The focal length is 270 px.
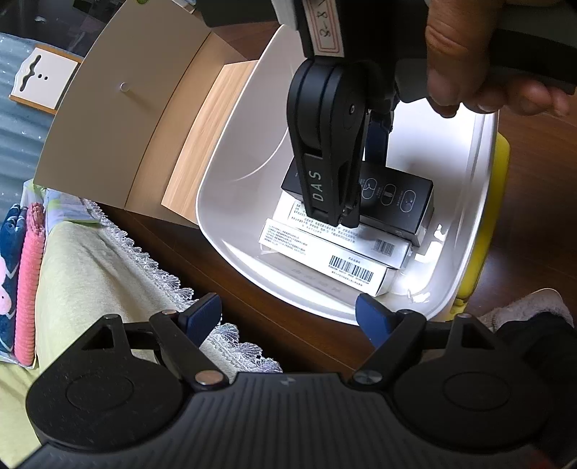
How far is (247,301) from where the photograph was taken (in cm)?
58.8

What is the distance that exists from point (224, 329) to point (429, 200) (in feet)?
1.185

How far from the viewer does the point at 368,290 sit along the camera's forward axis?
0.196 m

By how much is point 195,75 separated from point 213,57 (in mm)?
57

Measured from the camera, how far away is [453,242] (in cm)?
21.7

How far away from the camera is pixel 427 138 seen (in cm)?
25.5

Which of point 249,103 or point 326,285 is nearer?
point 326,285

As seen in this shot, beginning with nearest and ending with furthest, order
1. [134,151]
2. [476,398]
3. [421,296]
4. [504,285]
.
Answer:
[476,398] → [421,296] → [504,285] → [134,151]

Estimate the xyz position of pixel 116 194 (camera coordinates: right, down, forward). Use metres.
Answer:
(-0.309, -0.072, 0.409)

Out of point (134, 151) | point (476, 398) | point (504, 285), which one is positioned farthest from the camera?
point (134, 151)

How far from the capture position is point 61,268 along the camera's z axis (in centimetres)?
36.3

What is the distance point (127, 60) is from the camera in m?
0.326

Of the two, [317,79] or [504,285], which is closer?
[317,79]

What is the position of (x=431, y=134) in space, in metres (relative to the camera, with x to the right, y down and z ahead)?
(0.154, -0.111, 0.254)

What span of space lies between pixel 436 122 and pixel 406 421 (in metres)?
0.300

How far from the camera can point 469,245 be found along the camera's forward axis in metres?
0.132

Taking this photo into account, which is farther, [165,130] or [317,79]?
[165,130]

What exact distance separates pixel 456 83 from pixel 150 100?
488 mm

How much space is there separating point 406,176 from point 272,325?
442mm

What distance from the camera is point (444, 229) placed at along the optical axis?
23.1cm

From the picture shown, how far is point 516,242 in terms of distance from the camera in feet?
1.124

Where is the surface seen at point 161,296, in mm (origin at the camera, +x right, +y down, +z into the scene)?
(-252, 120, 482)

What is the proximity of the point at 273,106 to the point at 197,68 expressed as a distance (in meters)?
0.287
